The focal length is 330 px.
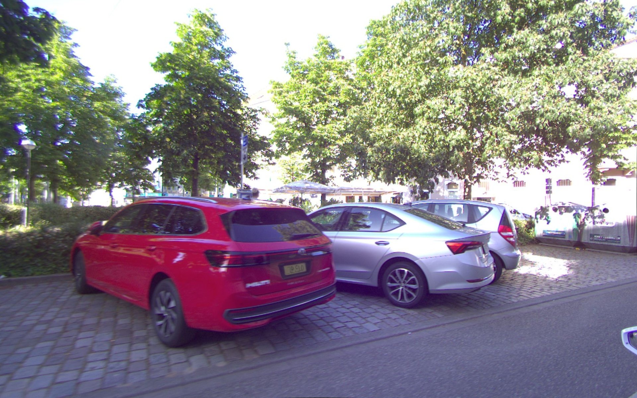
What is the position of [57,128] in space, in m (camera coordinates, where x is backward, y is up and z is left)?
(-20.72, 4.46, 16.71)

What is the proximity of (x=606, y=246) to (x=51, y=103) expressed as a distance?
95.0ft

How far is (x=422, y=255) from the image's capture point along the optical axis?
4465mm

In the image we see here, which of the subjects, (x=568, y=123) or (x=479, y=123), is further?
(x=479, y=123)

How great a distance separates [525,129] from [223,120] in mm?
10215

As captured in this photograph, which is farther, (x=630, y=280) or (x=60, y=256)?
(x=630, y=280)

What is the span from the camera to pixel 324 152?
59.4 ft

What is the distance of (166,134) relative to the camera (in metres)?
11.9

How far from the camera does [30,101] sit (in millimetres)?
18879

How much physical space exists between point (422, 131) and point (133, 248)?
954 centimetres

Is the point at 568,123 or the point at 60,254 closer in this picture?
the point at 60,254

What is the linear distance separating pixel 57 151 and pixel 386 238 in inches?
930

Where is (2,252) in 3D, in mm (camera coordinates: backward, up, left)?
(-5819, -870, 5674)

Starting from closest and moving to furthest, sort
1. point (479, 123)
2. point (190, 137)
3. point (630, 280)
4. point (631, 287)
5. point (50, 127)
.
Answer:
point (631, 287), point (630, 280), point (479, 123), point (190, 137), point (50, 127)

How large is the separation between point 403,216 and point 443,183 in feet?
102

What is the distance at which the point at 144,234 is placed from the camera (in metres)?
3.68

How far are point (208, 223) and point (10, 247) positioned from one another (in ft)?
17.6

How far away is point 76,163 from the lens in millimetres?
21919

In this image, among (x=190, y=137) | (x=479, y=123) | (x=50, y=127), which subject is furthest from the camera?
(x=50, y=127)

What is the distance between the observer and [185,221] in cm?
337

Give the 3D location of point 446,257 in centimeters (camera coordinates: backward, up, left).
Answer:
(-435, -72, -167)

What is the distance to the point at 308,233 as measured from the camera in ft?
11.7

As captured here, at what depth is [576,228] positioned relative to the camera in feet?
38.6
